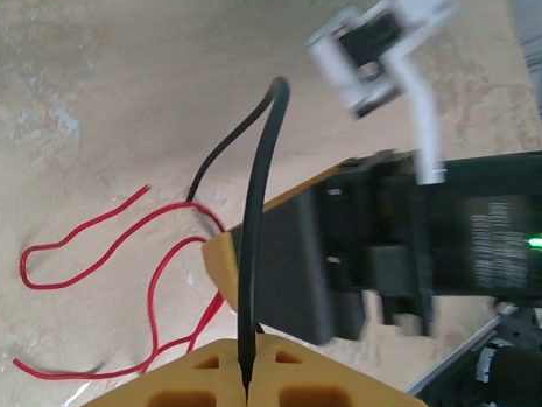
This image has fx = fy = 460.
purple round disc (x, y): not in the image
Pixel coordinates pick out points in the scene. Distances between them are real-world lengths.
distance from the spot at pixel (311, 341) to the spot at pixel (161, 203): 17.3 cm
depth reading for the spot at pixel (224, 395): 6.9 cm
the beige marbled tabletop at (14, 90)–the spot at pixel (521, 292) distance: 28.1 cm
